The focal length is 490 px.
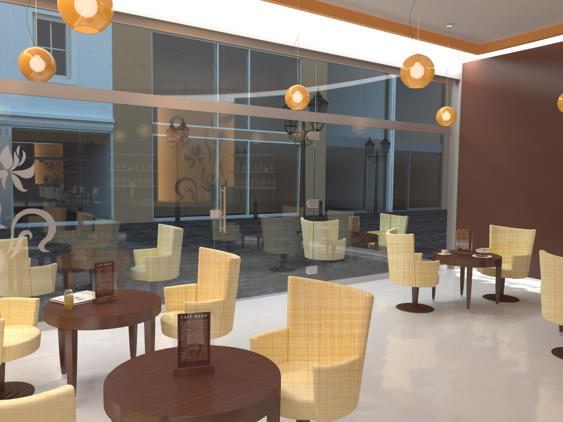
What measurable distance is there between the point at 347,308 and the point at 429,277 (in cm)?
322

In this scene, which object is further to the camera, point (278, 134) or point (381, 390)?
point (278, 134)

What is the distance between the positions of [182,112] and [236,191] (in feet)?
4.05

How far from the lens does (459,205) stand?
29.6ft

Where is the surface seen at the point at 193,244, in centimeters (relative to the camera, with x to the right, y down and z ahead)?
(-112, 42, 619)

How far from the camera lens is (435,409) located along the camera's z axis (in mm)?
3574

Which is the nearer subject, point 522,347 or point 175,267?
point 522,347

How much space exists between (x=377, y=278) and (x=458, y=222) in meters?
2.12

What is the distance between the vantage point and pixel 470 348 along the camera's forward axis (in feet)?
16.0

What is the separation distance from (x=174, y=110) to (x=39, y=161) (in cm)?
164

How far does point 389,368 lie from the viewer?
433 cm

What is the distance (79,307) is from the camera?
3699 mm

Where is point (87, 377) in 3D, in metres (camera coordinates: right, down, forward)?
(-1.62, 1.39, 4.05)

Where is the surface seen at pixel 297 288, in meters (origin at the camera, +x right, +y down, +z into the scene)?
(0.11, 0.52, 3.27)

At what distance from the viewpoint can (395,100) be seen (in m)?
8.08

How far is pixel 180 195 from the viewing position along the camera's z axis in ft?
19.9

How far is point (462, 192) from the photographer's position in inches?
352

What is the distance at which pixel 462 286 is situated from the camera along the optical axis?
6.94 meters

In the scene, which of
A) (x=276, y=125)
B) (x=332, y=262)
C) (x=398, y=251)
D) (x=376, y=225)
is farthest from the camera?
(x=376, y=225)

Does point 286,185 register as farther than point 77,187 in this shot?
Yes

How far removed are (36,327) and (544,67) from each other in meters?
7.83

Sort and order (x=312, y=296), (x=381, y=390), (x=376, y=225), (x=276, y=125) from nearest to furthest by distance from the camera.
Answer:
1. (x=312, y=296)
2. (x=381, y=390)
3. (x=276, y=125)
4. (x=376, y=225)

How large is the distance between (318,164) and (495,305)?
10.3 feet
